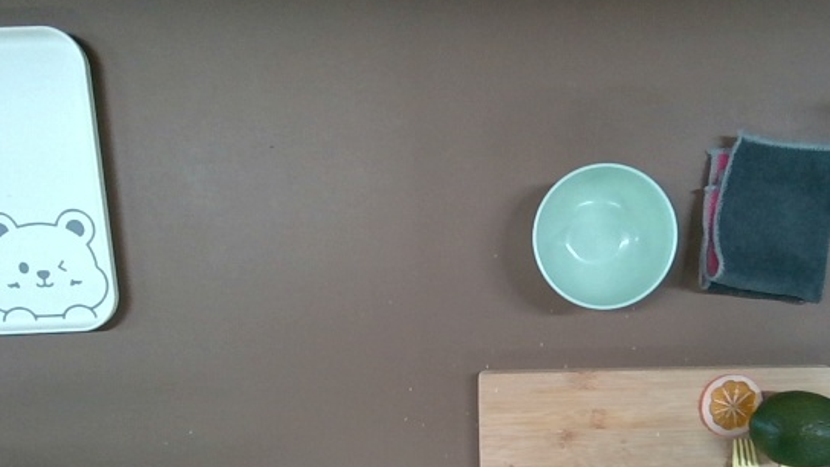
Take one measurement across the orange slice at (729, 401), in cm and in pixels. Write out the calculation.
True size ≈ 5.7 cm
Edge pixels: (715, 433), (741, 376)
Size in the image = √((741 - 715)² + (433 - 376)²) = 63 px
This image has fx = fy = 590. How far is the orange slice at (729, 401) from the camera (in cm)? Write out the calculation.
Distance from the camera = focal length · true size / size in the image = 590 · 5.7 / 63 = 53.4 cm
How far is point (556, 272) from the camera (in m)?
0.513
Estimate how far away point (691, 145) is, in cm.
52.7
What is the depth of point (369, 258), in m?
0.542
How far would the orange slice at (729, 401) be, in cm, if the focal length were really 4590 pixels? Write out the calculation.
Distance from the camera = focal length · true size / size in the image = 4590 · 5.7 / 63 = 415.3 cm
